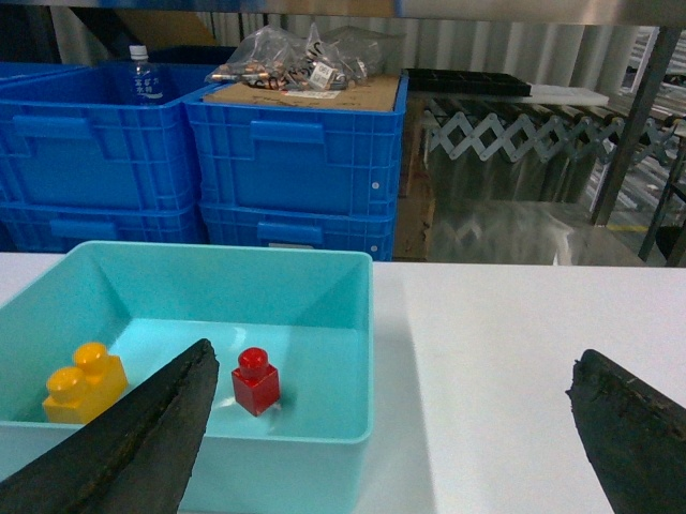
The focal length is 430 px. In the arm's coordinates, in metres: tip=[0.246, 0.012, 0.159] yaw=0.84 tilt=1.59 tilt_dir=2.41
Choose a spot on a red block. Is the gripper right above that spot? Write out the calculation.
Red block: pixel (255, 381)
Spot straight below the gripper: below the picture
Offset right in the picture ≈ -0.091 m
Offset up in the picture ≈ 0.200 m
Picture right, in the arm's axes = (cos(yaw), sin(yaw)) = (cos(0.84), sin(0.84)) = (0.667, 0.745)
Picture up, in the arm's axes = (-sin(yaw), cos(yaw)) = (-0.745, 0.667)
Move = offset right × picture right + offset up × picture up = -0.091 × (0.667, 0.745) + 0.200 × (-0.745, 0.667) = (-0.210, 0.066) m
Target = tip + move = (0.246, 0.012) + (-0.210, 0.066) = (0.036, 0.078) m
Distance to move = √((-0.210)² + 0.066²) = 0.220 m
Lined up (within 0.02 m)? 0.220 ≥ 0.02, so no
